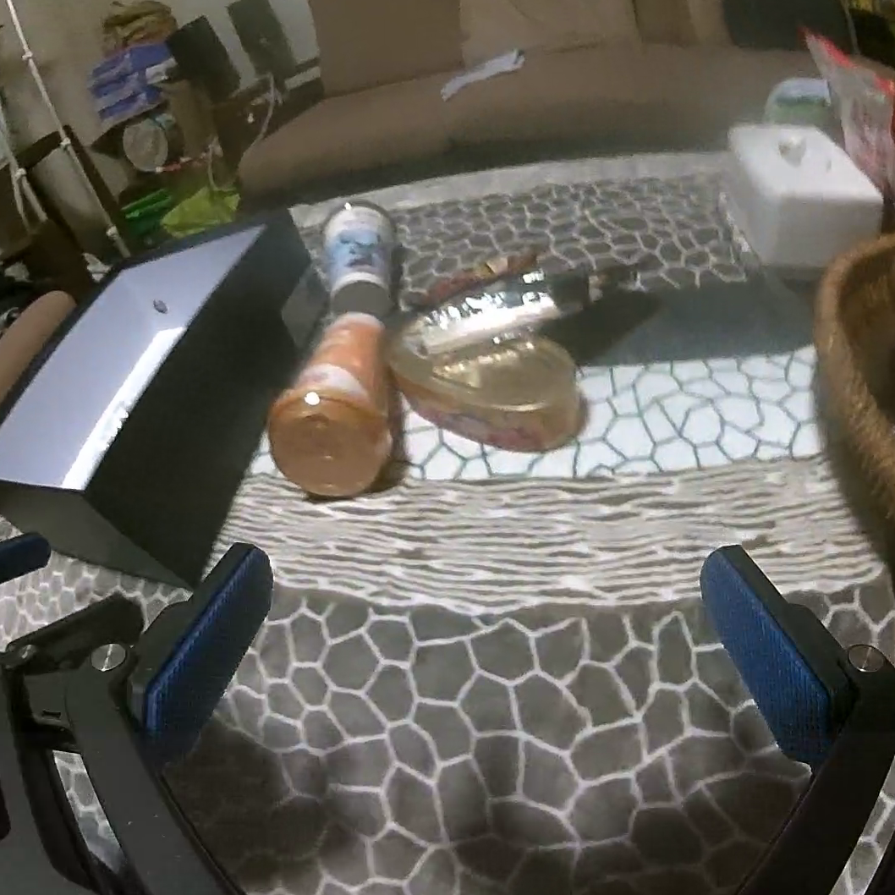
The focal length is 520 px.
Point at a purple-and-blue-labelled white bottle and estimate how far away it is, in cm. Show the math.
Location: (359, 235)
Edges: (325, 259), (393, 260)
Apparent size = sqrt((393 - 325)^2 + (260 - 259)^2) = 68 px
Physical size: about 6.6 cm
Distance from the camera = focal length * physical size / apparent size = 520 * 6.6 / 68 = 50.5 cm
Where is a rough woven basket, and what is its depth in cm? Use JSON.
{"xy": [853, 296], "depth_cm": 30.8}
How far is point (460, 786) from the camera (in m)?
0.20
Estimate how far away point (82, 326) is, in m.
0.47
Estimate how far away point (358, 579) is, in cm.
29.6
